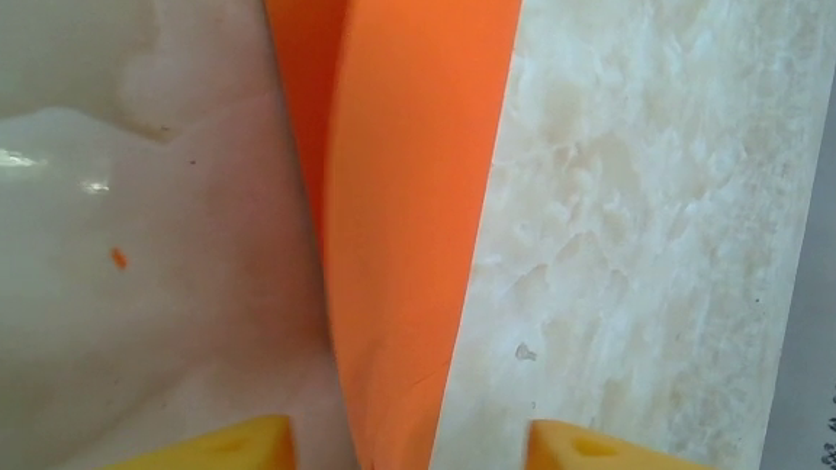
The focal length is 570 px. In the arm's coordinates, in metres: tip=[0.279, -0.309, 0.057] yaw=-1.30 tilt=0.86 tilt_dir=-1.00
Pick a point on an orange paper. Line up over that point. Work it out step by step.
Orange paper: at (417, 174)
Going straight down, the gripper lands at: (265, 368)
Error right in the picture: about 0.039 m
Error up in the picture: about 0.038 m
Picture right, in the arm's axes = (cos(yaw), sin(yaw)) = (cos(-1.30), sin(-1.30)) = (0.267, -0.964)
Picture up, in the arm's axes = (-sin(yaw), cos(yaw)) = (0.964, 0.267)
Move = error right * picture right + error up * picture up = 0.039 * (0.267, -0.964) + 0.038 * (0.964, 0.267) = (0.047, -0.027) m
Goal = tip + move = (0.279, -0.309) + (0.047, -0.027) = (0.326, -0.336) m
Length of the move = sqrt(0.047^2 + (-0.027)^2) = 0.054 m
Lined up to begin with (within 0.02 m)? 0.054 >= 0.02, so no
